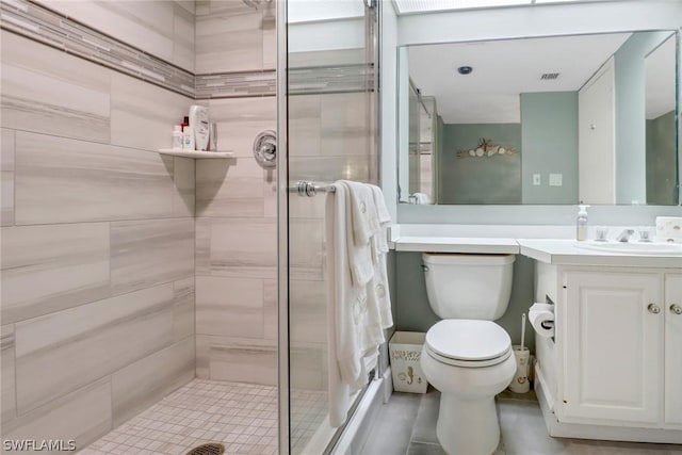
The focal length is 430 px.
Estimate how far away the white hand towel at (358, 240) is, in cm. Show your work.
Edges: (350, 182), (366, 285)
True size ≈ 33.5 cm
Size in pixels = √((366 − 350)² + (285 − 182)²) = 104 px
Depth = focal length × true size / size in pixels = 430 × 33.5 / 104 = 138.5 cm
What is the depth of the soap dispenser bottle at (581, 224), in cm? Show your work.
Edges: (582, 204), (581, 241)
True size ≈ 19.3 cm
Size in pixels = √((582 − 581)² + (241 − 204)²) = 37 px
Depth = focal length × true size / size in pixels = 430 × 19.3 / 37 = 224.3 cm
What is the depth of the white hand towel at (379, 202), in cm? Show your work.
Edges: (375, 185), (386, 224)
True size ≈ 16.4 cm
Size in pixels = √((386 − 375)² + (224 − 185)²) = 41 px
Depth = focal length × true size / size in pixels = 430 × 16.4 / 41 = 172.0 cm
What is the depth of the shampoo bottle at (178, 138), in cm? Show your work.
Edges: (177, 124), (177, 149)
True size ≈ 13.4 cm
Size in pixels = 149 − 124 = 25 px
Depth = focal length × true size / size in pixels = 430 × 13.4 / 25 = 230.5 cm
